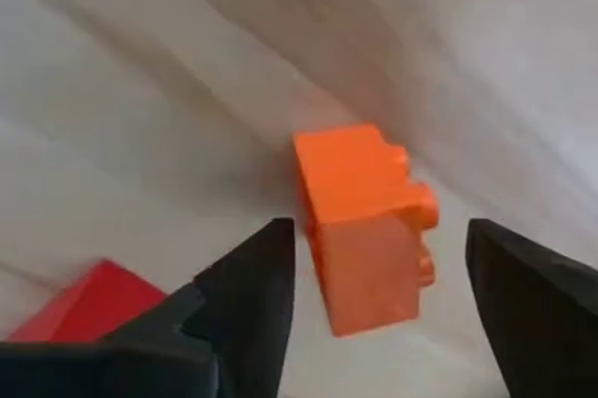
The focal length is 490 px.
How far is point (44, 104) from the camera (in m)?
0.10
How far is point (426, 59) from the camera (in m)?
0.11
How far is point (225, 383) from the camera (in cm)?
6.1
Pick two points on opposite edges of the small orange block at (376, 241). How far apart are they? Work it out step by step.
Actual size ≈ 4.5 cm
Endpoints: (353, 125), (393, 323)
Size in the image = √((393 - 353)² + (323 - 125)²) = 202 px
